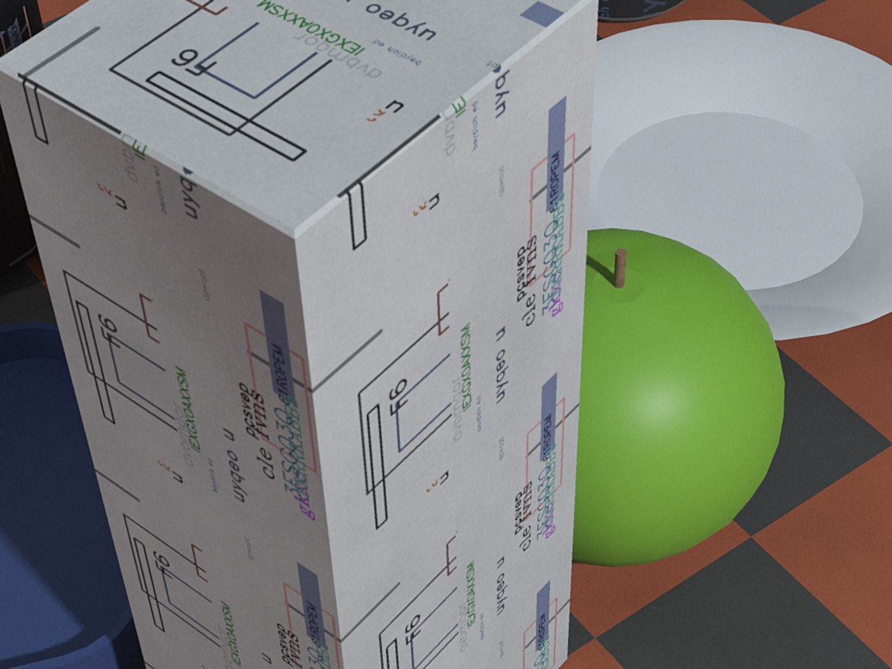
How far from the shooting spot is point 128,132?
0.870ft

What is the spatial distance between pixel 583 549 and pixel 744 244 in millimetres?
139

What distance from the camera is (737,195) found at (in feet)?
1.742

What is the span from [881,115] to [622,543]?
0.198 meters

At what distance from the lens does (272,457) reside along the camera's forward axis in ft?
0.969

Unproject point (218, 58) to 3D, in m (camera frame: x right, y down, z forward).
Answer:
(-0.035, -0.043, 0.277)

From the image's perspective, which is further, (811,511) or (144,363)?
(811,511)

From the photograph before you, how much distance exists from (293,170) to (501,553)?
0.128 m

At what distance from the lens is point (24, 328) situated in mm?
485

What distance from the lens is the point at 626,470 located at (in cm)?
39.5

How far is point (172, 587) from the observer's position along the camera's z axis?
0.360 m

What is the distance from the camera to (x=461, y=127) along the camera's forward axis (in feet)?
0.892

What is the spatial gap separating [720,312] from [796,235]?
12.1cm

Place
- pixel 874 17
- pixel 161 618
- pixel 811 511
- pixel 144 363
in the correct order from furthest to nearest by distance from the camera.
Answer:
pixel 874 17
pixel 811 511
pixel 161 618
pixel 144 363

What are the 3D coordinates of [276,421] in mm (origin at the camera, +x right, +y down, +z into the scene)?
(-27, 14, 287)

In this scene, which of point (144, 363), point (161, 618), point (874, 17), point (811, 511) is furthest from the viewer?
point (874, 17)

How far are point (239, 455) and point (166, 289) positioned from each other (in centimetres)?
3.4

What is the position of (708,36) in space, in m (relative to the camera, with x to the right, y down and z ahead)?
(0.083, -0.094, 0.566)

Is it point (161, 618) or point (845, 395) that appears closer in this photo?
point (161, 618)

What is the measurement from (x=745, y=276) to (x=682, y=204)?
0.113 feet

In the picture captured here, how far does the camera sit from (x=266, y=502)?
0.307m

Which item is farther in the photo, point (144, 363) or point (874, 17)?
point (874, 17)

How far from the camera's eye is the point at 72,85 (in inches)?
10.76
